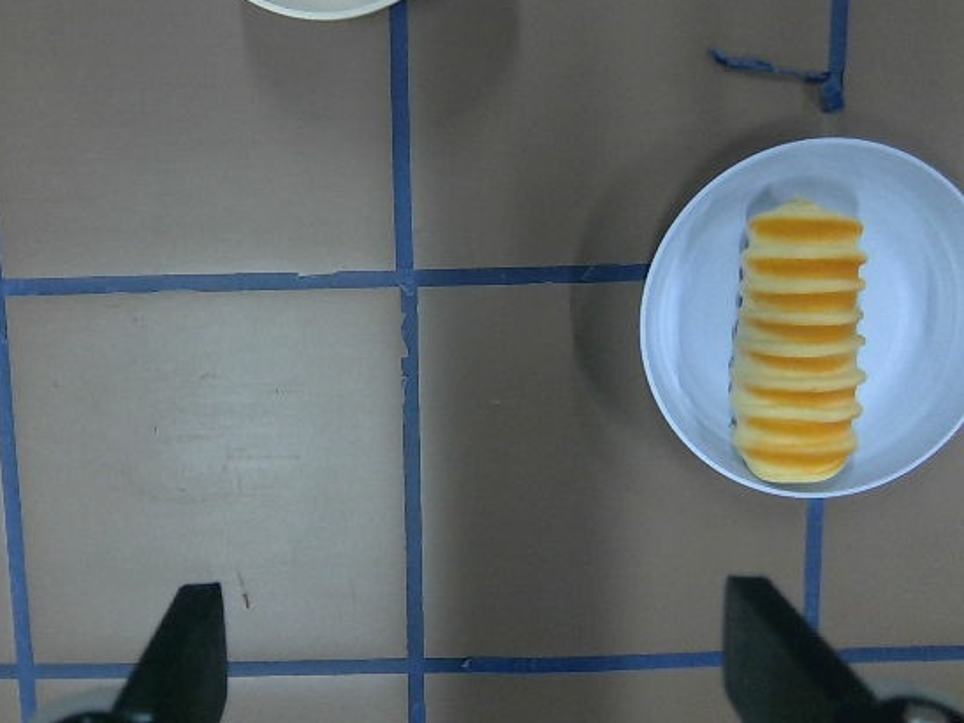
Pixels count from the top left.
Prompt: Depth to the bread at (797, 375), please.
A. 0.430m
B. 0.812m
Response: A

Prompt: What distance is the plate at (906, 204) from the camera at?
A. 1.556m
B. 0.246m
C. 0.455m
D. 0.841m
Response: C

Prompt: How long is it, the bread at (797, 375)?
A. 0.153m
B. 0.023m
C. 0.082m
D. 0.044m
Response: A

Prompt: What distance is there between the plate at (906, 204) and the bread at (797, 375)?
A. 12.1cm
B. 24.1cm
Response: A

